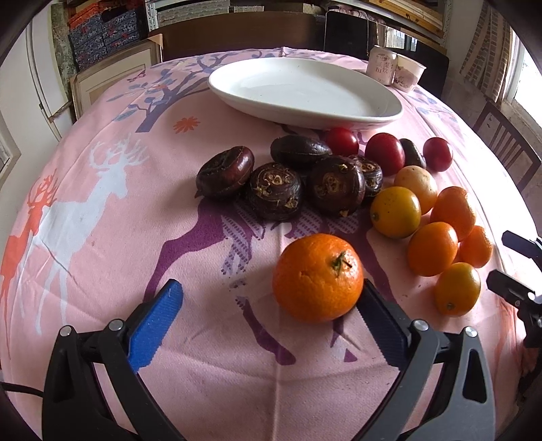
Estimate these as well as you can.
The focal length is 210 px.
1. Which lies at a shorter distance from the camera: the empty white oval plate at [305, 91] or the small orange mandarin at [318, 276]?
Between the empty white oval plate at [305, 91] and the small orange mandarin at [318, 276], the one closer to the camera is the small orange mandarin.
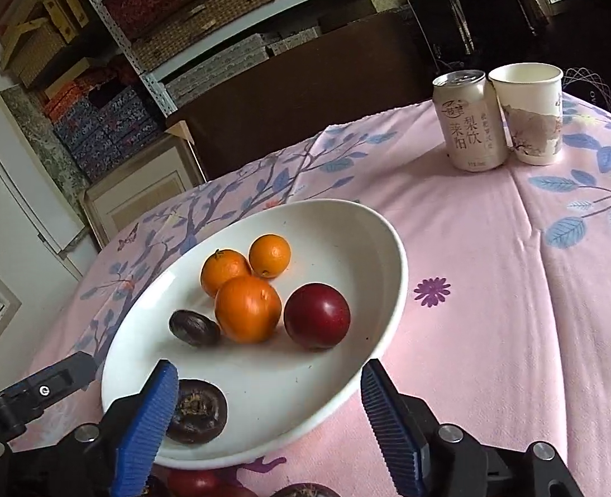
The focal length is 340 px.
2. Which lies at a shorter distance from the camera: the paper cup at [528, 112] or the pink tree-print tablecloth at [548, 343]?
Between the paper cup at [528, 112] and the pink tree-print tablecloth at [548, 343], the one closer to the camera is the pink tree-print tablecloth.
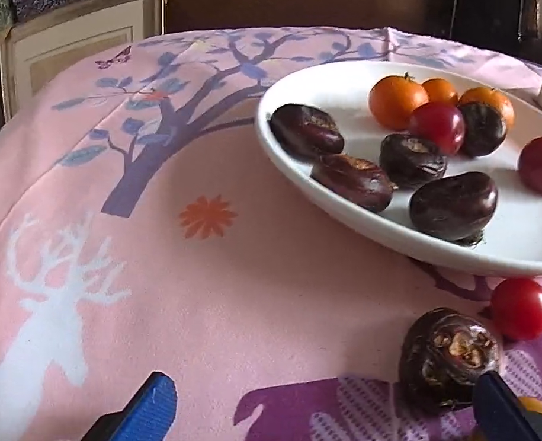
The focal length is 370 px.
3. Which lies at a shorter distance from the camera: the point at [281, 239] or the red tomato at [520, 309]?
Between the point at [281, 239] and the red tomato at [520, 309], the one closer to the camera is the red tomato at [520, 309].
